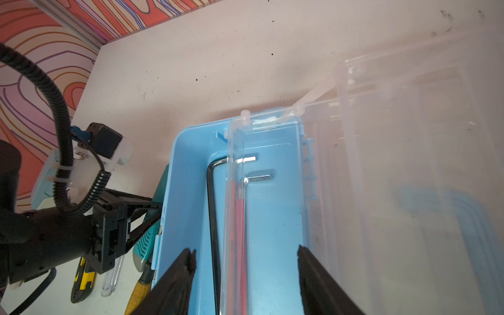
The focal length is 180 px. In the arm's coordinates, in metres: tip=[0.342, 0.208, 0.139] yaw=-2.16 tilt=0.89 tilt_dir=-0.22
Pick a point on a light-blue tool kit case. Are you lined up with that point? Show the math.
Light-blue tool kit case: at (275, 218)
Spot straight below the gripper: (285, 239)
Error right in the image ≈ -0.009 m
Error up in the image ≈ 0.021 m
Image right, in the arm's axes = (cos(yaw), sin(yaw)) = (cos(-2.16), sin(-2.16)) = (-0.556, -0.831)
Image up, in the arm's axes = (-sin(yaw), cos(yaw)) = (0.831, -0.556)
Move = error right · image right + error up · image up = -0.009 · (-0.556, -0.831) + 0.021 · (0.831, -0.556) = (0.022, -0.004) m
New position = tip + move = (0.342, 0.208) + (0.022, -0.004) = (0.364, 0.204) m
Length of the move = √(0.022² + (-0.004)²) = 0.022 m
Lined up (within 0.02 m)? 0.022 ≥ 0.02, so no
